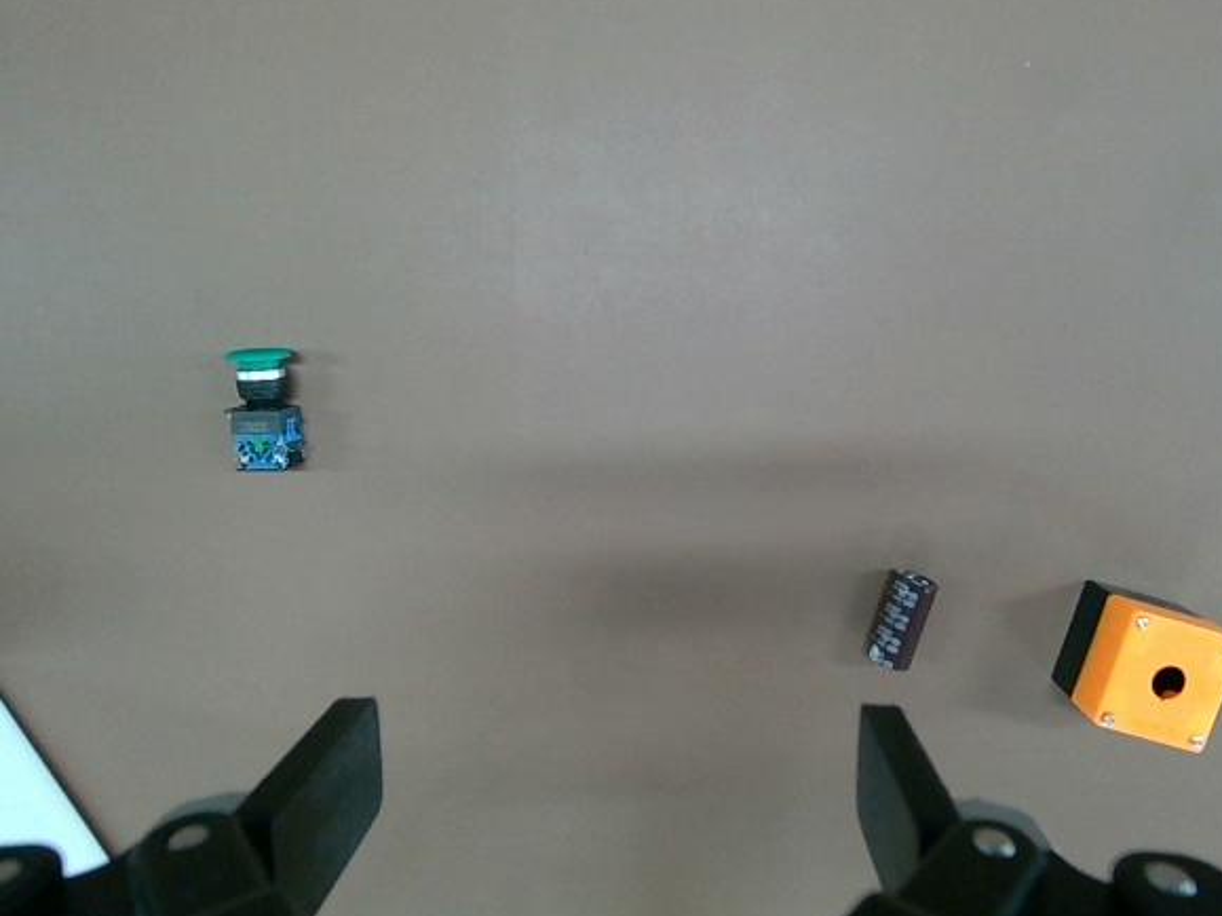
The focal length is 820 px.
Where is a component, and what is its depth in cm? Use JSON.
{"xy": [1142, 665], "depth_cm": 50.0}
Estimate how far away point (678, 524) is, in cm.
55.5
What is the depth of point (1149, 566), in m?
0.555
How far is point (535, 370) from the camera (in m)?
0.542
